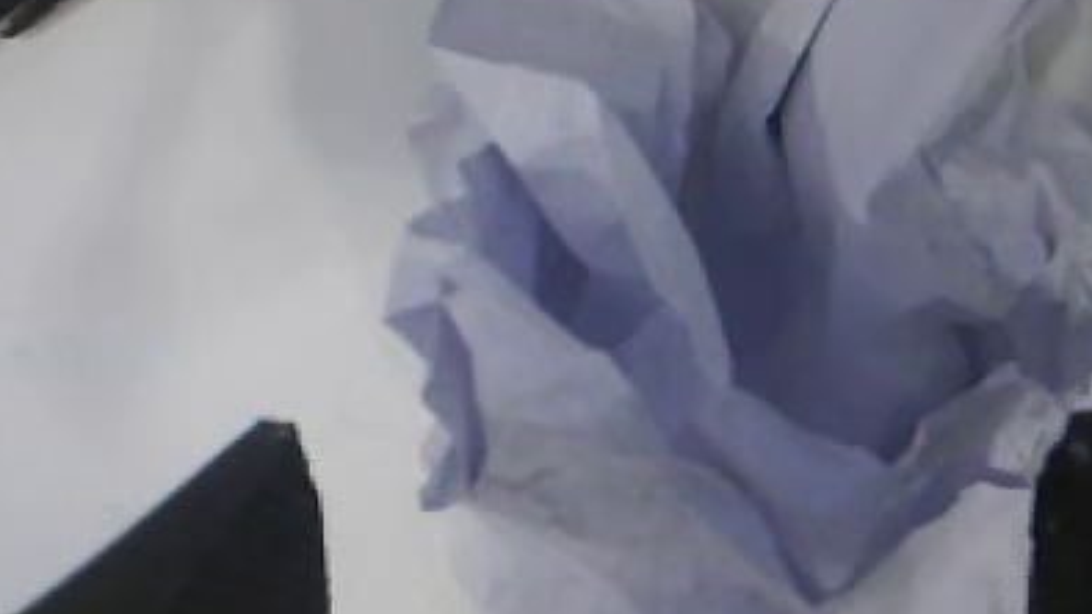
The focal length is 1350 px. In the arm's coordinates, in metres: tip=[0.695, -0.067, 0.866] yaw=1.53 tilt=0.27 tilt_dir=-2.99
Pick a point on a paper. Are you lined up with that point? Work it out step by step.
Paper: pixel (839, 244)
Spot straight below the gripper: (685, 273)
Offset right in the picture ≈ 0.019 m
Offset up in the picture ≈ 0.011 m
Picture right, in the arm's axes = (cos(yaw), sin(yaw)) = (cos(1.53), sin(1.53)) = (0.041, 0.999)
Picture up, in the arm's axes = (-sin(yaw), cos(yaw)) = (-0.999, 0.041)
Move = offset right · picture right + offset up · picture up = 0.019 · (0.041, 0.999) + 0.011 · (-0.999, 0.041) = (-0.010, 0.019) m
Goal = tip + move = (0.695, -0.067) + (-0.010, 0.019) = (0.685, -0.048) m
Length of the move = √((-0.010)² + 0.019²) = 0.021 m
Lined up (within 0.02 m)? 0.021 ≥ 0.02, so no
